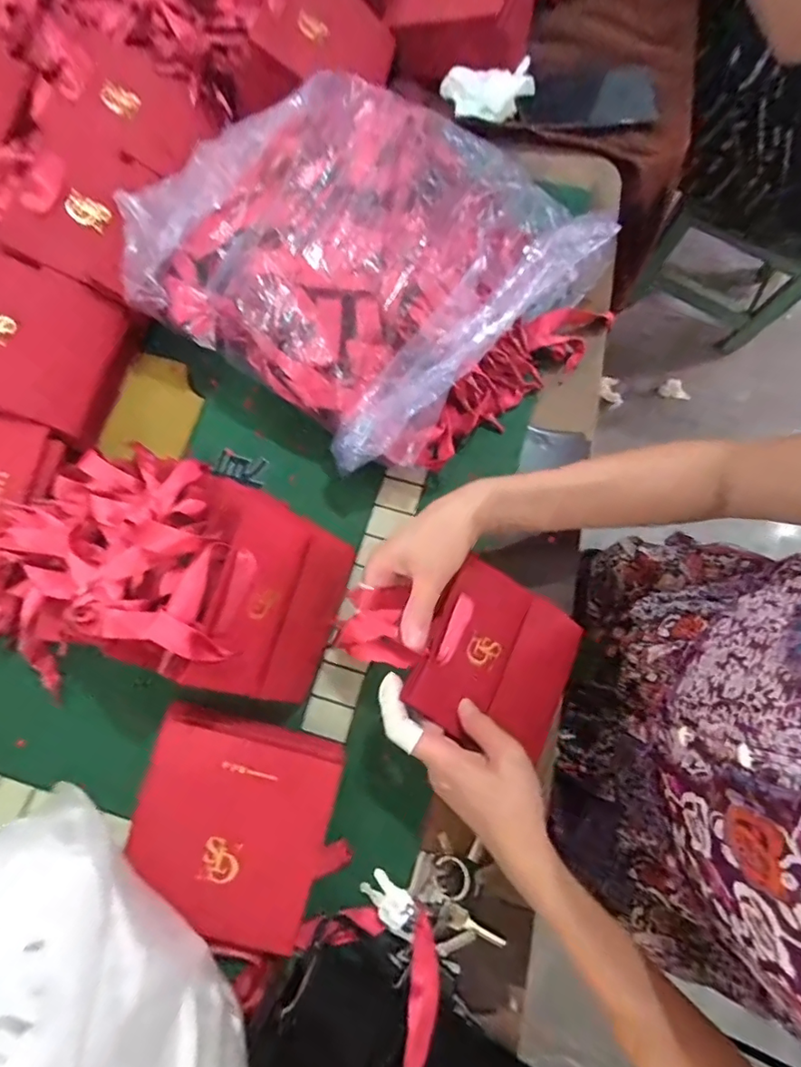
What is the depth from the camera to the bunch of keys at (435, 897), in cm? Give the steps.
Opposite edges: (360, 885), (506, 944)
Real size across the line of sight ≈ 12.6 cm
Apparent size = √((506 - 360)² + (944 - 885)²) = 157 px
Focal length ≈ 520 px
Depth = focal length · real size / apparent size = 520 · 12.6 / 157 = 41.7 cm
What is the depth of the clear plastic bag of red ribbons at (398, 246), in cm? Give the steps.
Opposite edges: (115, 195), (427, 440)
Real size across the line of sight ≈ 38.1 cm
Apparent size = √((427 - 115)² + (440 - 195)²) = 397 px
Depth = focal length · real size / apparent size = 520 · 38.1 / 397 = 49.9 cm
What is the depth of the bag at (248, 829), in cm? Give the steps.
Opposite edges: (263, 724), (208, 942)
Real size across the line of sight ≈ 18.0 cm
Apparent size = √((263 - 208)² + (942 - 724)²) = 225 px
Depth = focal length · real size / apparent size = 520 · 18.0 / 225 = 41.6 cm
